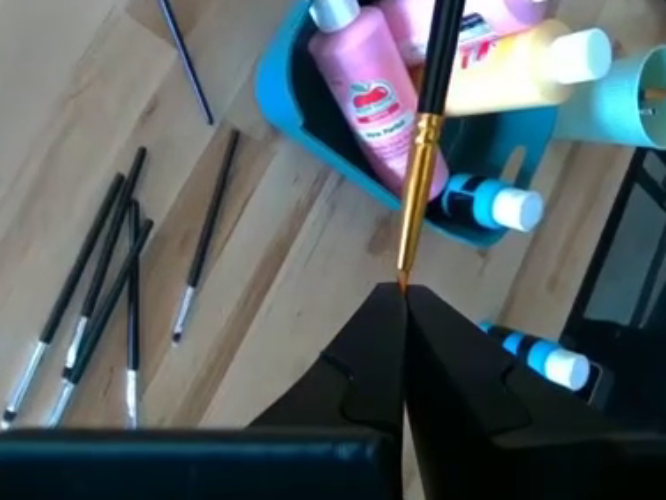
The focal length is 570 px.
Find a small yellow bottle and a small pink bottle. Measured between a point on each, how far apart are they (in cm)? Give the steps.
Small yellow bottle: pixel (516, 73), depth ≈ 33.4 cm
Small pink bottle: pixel (352, 46), depth ≈ 33.1 cm
Difference across the image ≈ 9.7 cm
Depth difference = 33.4 - 33.1 = 0.3 cm
Distance = √(difference across the image² + depth difference²) = √(9.7² + 0.3²) = 9.7 cm
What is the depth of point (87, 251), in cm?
33.0
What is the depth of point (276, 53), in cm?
33.2
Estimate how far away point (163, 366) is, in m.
0.36
